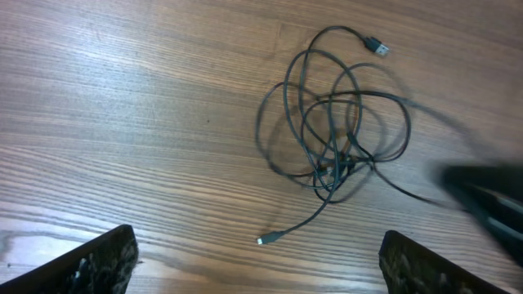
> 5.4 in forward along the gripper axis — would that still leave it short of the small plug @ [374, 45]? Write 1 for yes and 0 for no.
1
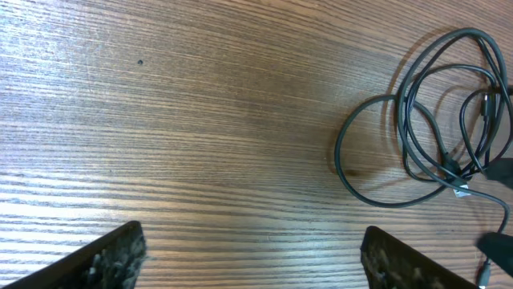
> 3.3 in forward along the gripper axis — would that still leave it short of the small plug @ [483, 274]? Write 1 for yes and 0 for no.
1
